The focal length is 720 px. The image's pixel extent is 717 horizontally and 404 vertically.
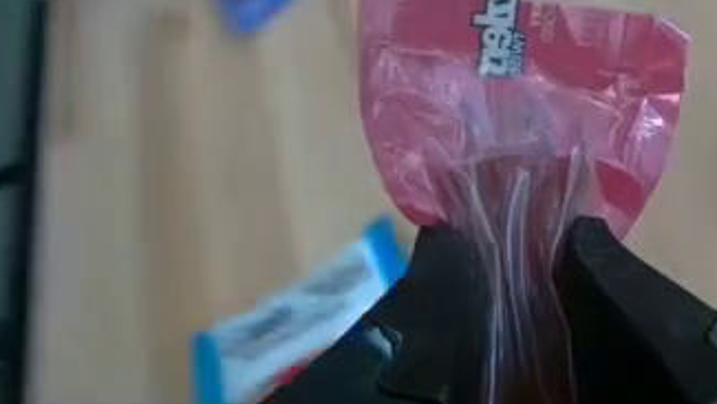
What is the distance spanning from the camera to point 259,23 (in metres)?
0.338

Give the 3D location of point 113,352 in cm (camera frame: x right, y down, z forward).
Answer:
(-9.7, 6.0, 31.4)

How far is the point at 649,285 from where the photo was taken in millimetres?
82

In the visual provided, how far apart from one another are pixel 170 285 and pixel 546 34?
9.25 inches

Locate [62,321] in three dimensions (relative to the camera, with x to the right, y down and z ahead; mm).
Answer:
(-126, 50, 337)

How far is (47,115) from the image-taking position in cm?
40.4

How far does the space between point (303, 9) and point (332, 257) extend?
12.2cm

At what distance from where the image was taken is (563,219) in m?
0.102

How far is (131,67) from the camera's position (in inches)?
14.99

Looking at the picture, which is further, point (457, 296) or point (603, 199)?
point (603, 199)

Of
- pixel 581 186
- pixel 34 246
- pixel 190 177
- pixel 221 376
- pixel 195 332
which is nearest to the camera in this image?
pixel 581 186

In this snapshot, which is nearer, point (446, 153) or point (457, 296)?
point (457, 296)

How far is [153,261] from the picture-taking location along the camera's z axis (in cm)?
32.1

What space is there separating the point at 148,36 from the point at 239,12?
0.065 metres

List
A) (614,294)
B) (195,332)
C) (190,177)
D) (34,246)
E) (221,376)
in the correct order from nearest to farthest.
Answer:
(614,294)
(221,376)
(195,332)
(190,177)
(34,246)

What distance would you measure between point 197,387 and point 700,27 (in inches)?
8.46

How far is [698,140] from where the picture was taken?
8.23 inches

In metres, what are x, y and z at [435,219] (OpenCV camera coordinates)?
(0.011, 0.002, 0.105)

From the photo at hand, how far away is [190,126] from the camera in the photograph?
0.339 metres

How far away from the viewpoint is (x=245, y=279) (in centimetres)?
29.0

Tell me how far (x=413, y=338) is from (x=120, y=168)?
1.007ft

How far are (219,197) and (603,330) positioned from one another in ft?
0.806
